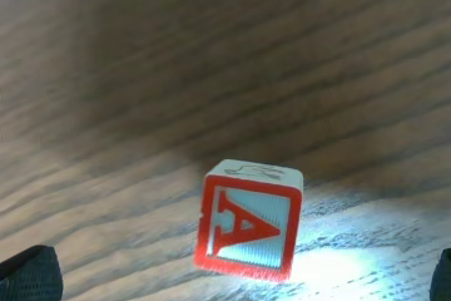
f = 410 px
Q1. Give me the fingertip distance to the red-and-white block.
[A] 5 cm
[B] 3 cm
A1. B

